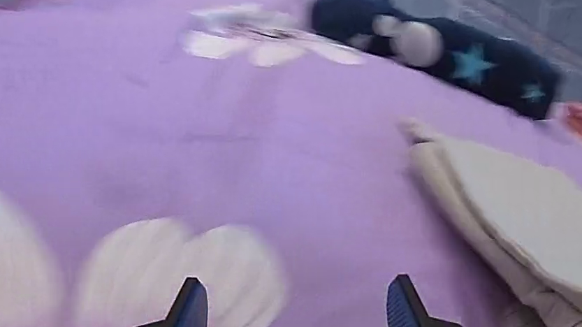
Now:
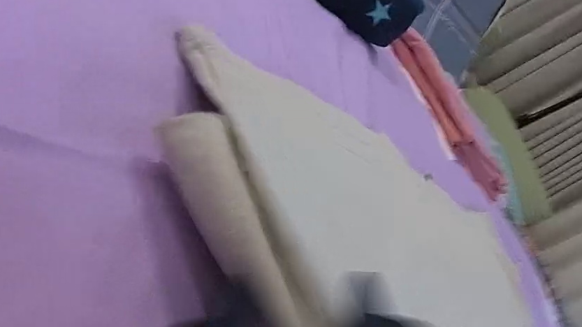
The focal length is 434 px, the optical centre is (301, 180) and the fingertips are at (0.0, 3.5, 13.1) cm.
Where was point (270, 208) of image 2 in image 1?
[473, 204]
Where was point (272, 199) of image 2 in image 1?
[472, 199]
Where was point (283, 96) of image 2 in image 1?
[472, 147]
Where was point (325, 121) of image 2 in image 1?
[503, 160]
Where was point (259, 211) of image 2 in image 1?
[467, 205]
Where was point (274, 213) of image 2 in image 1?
[475, 207]
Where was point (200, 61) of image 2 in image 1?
[420, 135]
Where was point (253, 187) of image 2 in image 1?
[462, 193]
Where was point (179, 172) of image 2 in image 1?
[423, 179]
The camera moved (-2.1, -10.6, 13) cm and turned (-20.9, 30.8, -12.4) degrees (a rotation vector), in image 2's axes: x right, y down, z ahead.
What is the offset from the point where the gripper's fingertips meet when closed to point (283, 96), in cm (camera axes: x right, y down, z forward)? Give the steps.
Same point in image 1: (472, 147)
Lens distortion: small
With the camera's turn undone = (472, 147) rotated by (20.9, -30.8, 12.4) degrees = (254, -5)
Shift in y = -5 - 96 = -101 px
Pixels from centre = -5 - 180 = -185 px
Depth = (focal length * move down - pixels from centre * move ahead) / shift = (434 * (-10.6) - (-185) * 13) / (-101) = (-4600.4 - (-2405)) / (-101) = -2195.4 / (-101) = 21.7 cm
Right of the camera = (x - centre x) * depth / focal length = (283 - 301) * 21.7 / 434 = -0.9 cm
Down from the camera = (y - centre y) * depth / focal length = (96 - 180) * 21.7 / 434 = -4.2 cm
From the fingertips = (right, down, depth) - fingertips = (-0.9, -4.2, 21.7) - (0.0, 3.5, 13.1) = (-0.9, -7.7, 8.6) cm
Between the fingers? no
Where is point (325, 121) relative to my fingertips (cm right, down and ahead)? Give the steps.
Same point in image 1: (503, 160)
Lens distortion: large, but it has little effect on this depth
With the camera's turn undone = (503, 160) rotated by (20.9, -30.8, 12.4) degrees = (278, 18)
Shift in y = 18 - 121 = -103 px
Pixels from centre = 18 - 180 = -162 px
Depth = (focal length * move down - pixels from centre * move ahead) / shift = (434 * (-10.6) - (-162) * 13) / (-103) = (-4600.4 - (-2106)) / (-103) = -2494.4 / (-103) = 24.2 cm
Right of the camera = (x - centre x) * depth / focal length = (325 - 301) * 24.2 / 434 = 1.3 cm
Down from the camera = (y - centre y) * depth / focal length = (121 - 180) * 24.2 / 434 = -3.3 cm
From the fingertips = (right, down, depth) - fingertips = (1.3, -3.3, 24.2) - (0.0, 3.5, 13.1) = (1.3, -6.8, 11.1) cm
Between the fingers? no
